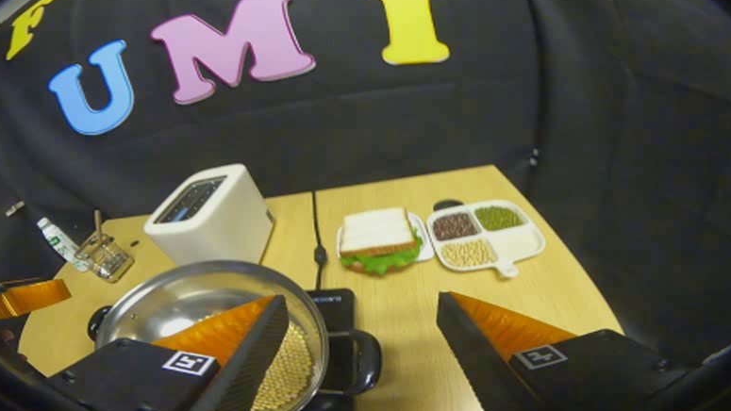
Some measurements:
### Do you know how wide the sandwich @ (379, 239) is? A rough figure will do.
Something like 11 cm.

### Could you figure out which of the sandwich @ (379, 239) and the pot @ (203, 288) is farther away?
Farther: the sandwich

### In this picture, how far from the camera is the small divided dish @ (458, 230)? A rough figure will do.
About 41 cm from the camera.

